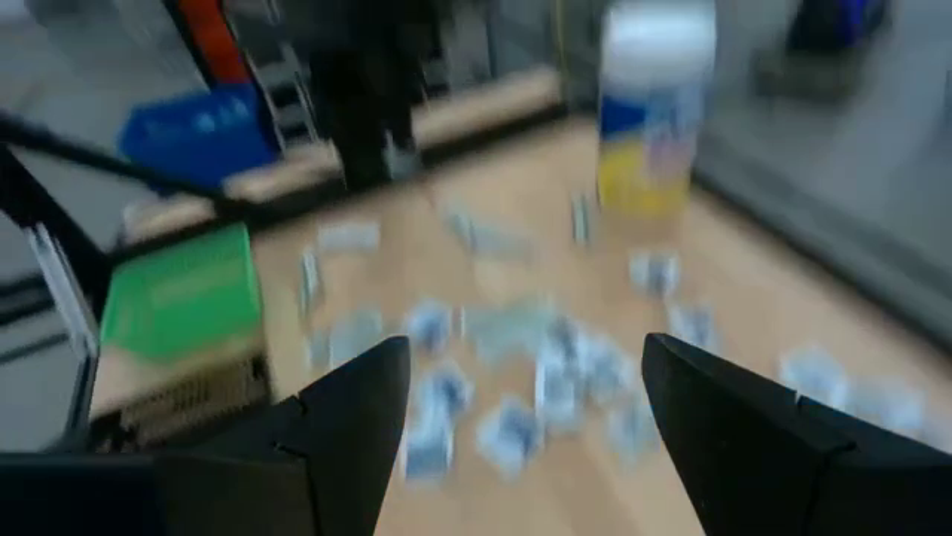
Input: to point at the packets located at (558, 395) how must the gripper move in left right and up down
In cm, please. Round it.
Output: 6 cm to the right; 20 cm down.
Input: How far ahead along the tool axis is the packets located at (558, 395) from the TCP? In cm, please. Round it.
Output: 26 cm.
